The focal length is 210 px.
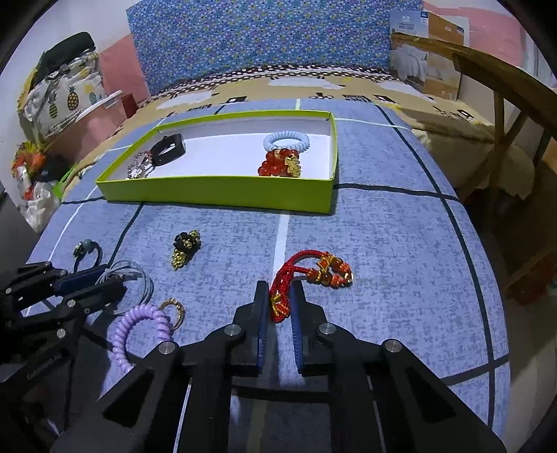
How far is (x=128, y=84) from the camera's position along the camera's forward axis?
0.98 meters

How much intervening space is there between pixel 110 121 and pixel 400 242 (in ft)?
4.29

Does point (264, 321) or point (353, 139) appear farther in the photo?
point (353, 139)

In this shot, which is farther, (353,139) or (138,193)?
(353,139)

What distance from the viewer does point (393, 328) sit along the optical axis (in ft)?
0.34

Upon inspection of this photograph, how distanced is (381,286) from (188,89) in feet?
4.32

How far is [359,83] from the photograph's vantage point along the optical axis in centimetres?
77.6

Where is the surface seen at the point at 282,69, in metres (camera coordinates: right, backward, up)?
(0.033, -1.003, 0.976)

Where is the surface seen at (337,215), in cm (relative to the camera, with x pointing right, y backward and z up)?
(4.7, -16.2, 1.4)

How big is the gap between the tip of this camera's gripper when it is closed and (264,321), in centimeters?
4.0

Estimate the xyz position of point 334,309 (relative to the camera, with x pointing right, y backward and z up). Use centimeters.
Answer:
(3.4, -11.7, -4.4)

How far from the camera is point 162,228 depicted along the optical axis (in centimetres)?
17.1

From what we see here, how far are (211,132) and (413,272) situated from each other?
0.986ft

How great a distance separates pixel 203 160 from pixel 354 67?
1388 mm

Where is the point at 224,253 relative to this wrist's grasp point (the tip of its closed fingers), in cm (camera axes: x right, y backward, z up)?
(-3.9, -2.1, 2.3)

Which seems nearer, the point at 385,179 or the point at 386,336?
the point at 386,336

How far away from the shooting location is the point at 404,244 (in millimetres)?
139

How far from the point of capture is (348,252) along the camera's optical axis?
14.1 centimetres

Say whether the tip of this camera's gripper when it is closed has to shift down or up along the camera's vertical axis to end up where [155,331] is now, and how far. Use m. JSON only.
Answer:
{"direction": "down", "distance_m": 0.028}

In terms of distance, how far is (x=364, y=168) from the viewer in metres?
0.20

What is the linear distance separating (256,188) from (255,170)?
6.1 cm

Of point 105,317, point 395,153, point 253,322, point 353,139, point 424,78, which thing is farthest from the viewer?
point 424,78

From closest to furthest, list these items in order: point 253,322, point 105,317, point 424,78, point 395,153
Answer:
point 253,322, point 105,317, point 395,153, point 424,78

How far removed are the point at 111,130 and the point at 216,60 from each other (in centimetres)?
77.2

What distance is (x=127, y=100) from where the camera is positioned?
936 millimetres

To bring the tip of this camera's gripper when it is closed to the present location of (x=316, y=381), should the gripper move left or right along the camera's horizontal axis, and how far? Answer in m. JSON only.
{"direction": "right", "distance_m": 0.020}

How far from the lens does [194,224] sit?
17.1 centimetres
